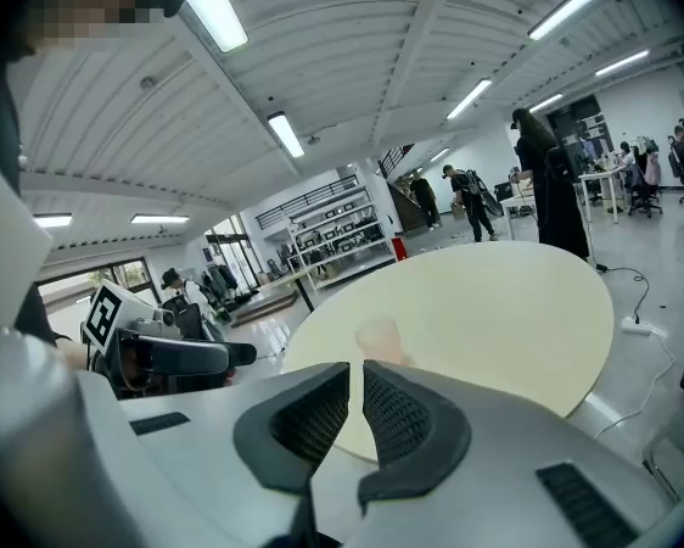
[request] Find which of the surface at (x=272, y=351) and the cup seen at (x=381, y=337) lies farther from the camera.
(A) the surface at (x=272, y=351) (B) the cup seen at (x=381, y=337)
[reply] (A) the surface at (x=272, y=351)
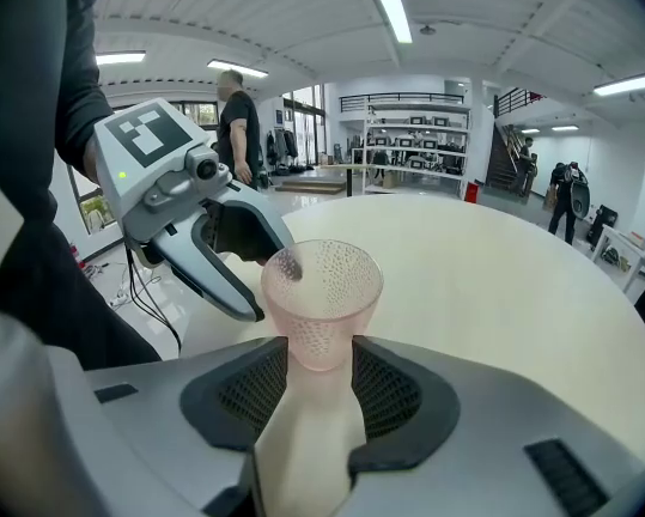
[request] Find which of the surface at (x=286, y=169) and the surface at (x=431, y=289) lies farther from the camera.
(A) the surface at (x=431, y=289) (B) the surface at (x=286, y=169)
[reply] (B) the surface at (x=286, y=169)
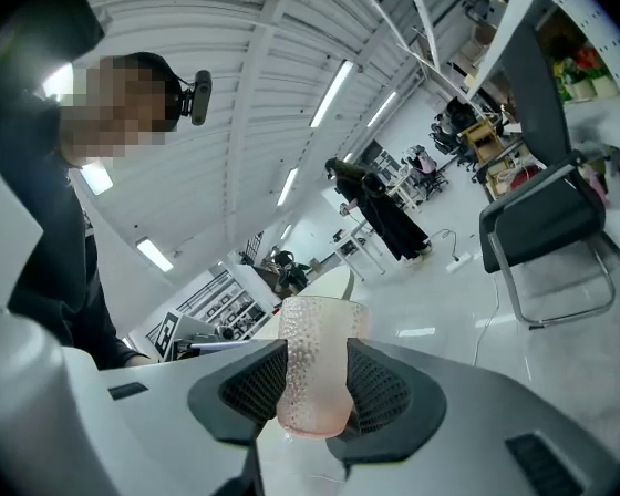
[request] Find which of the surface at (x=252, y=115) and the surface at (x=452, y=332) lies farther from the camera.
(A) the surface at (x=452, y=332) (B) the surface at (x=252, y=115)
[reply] (B) the surface at (x=252, y=115)
